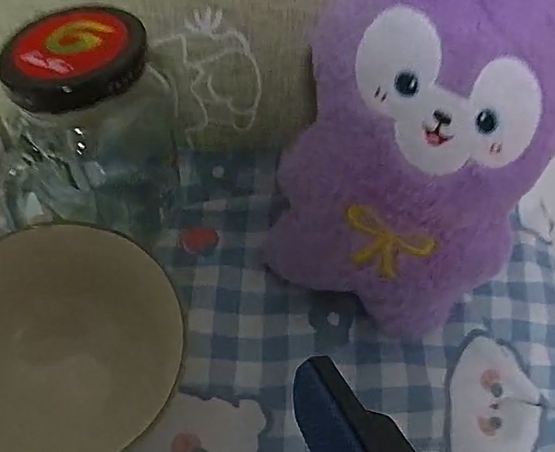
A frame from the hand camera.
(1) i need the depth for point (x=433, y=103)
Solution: 20.8 cm.
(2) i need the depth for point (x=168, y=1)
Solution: 25.5 cm.
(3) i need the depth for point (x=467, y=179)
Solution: 21.7 cm.
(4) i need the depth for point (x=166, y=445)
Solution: 23.8 cm.
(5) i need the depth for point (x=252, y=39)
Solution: 28.0 cm.
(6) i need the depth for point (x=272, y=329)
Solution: 28.2 cm.
